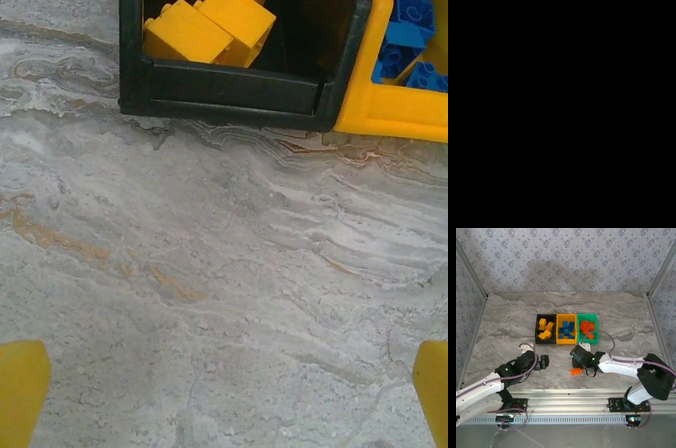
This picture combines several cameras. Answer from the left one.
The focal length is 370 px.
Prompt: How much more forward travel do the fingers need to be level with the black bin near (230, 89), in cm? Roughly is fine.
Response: About 13 centimetres along the axis.

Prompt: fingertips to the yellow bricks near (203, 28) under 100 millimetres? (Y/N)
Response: N

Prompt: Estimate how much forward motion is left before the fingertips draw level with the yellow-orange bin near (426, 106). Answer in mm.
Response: 160 millimetres more.

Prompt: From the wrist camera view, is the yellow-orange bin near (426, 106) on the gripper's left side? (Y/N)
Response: N

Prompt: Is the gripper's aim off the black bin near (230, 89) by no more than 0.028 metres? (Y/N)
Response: N

